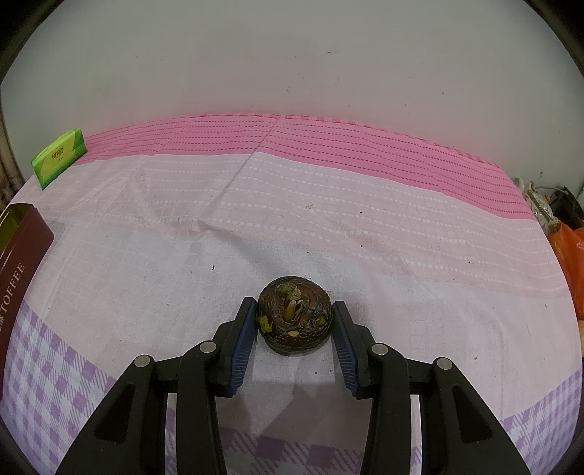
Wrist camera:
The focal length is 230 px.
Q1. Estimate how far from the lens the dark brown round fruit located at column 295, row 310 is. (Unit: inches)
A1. 4.0 inches

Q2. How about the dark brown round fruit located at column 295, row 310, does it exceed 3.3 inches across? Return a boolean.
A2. False

